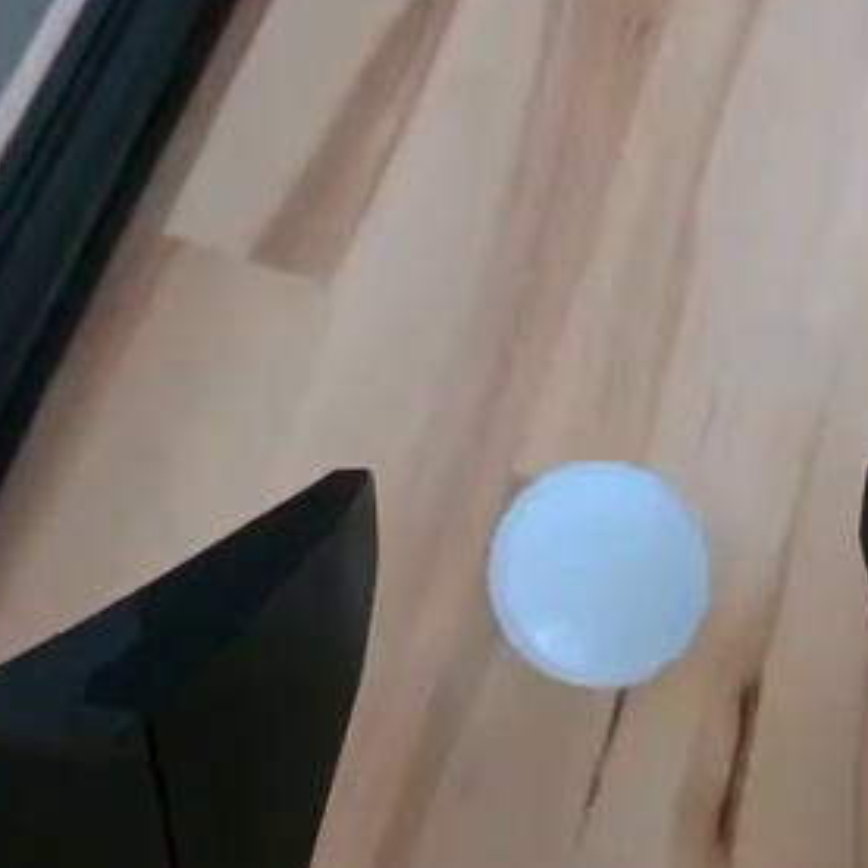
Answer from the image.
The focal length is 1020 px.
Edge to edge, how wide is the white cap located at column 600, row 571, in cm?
around 2.5 centimeters

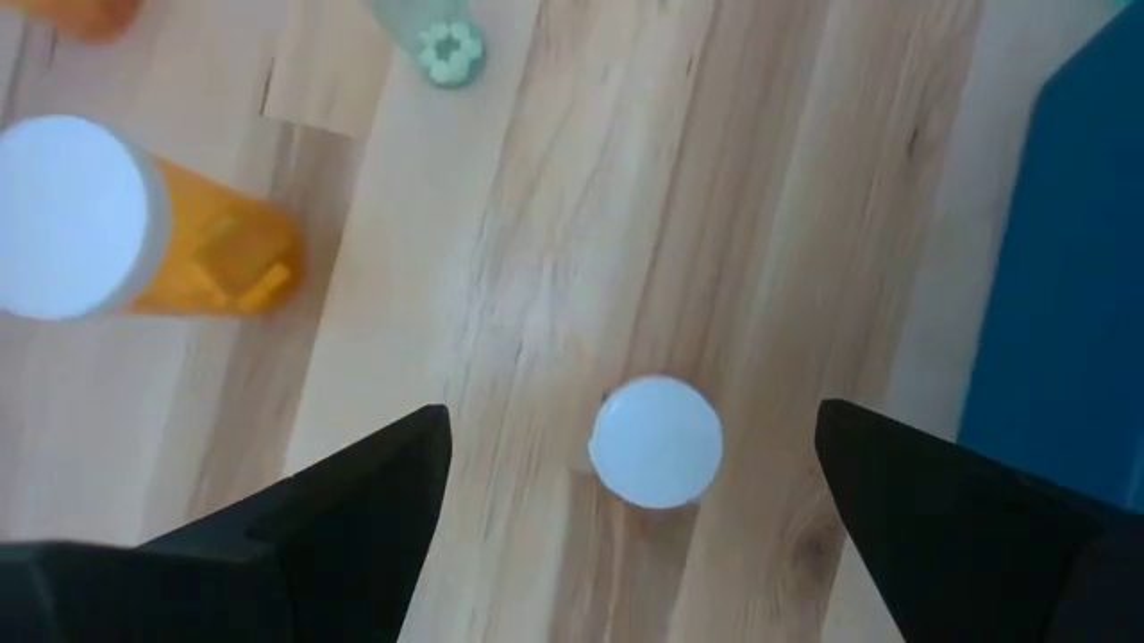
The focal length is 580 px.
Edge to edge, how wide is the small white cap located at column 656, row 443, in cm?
around 2.5 centimeters

